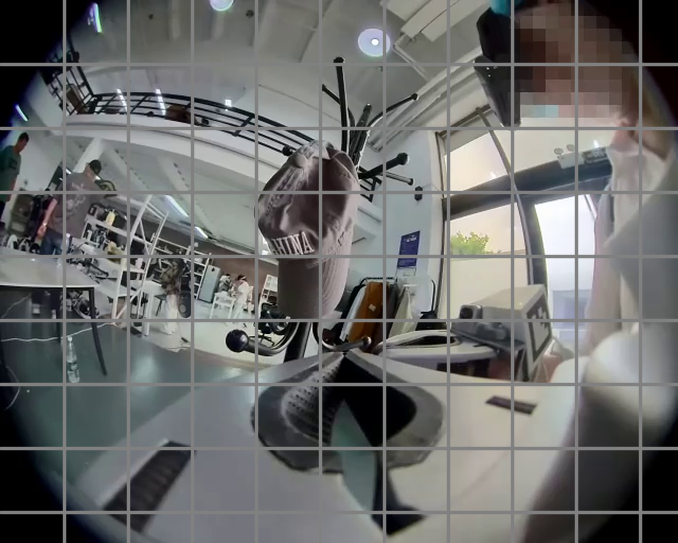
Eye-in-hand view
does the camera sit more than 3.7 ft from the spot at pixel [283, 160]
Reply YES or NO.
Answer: YES
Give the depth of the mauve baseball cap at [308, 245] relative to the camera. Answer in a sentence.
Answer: Its depth is about 0.6 ft.
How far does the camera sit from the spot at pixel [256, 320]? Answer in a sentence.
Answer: The camera is 11.1 ft from the spot at pixel [256, 320].
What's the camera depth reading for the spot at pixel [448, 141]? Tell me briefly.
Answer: About 6.9 ft from the camera.
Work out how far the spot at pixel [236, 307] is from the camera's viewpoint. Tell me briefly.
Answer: Looks like 12.9 ft.
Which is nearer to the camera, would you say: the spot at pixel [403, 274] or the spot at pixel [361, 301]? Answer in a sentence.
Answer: It looks like the spot at pixel [361, 301] is nearer.
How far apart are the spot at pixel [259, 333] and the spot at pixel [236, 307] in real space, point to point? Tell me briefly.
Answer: Straight line: 3.2 ft.
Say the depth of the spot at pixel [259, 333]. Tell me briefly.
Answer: Maybe 12.7 ft.
